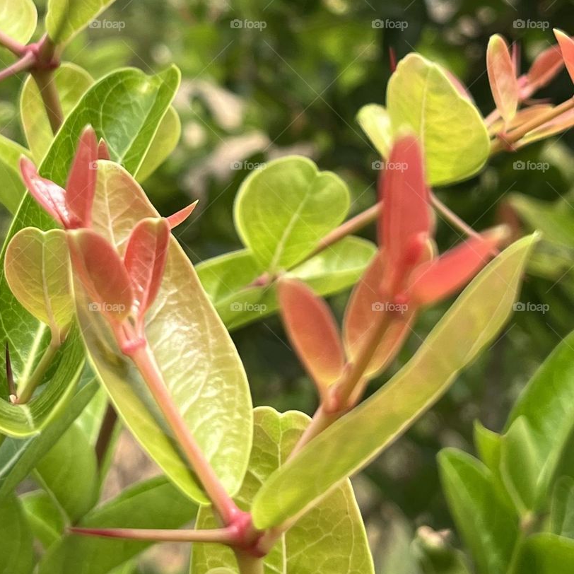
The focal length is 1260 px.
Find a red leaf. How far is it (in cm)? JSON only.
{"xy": [312, 331], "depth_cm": 15.0}
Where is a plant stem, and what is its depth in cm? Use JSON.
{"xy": [183, 435], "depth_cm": 15.9}
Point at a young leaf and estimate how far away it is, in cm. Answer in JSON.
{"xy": [174, 351], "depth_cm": 17.4}
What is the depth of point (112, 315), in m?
0.161
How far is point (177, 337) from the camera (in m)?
0.175
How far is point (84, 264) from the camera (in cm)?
15.6
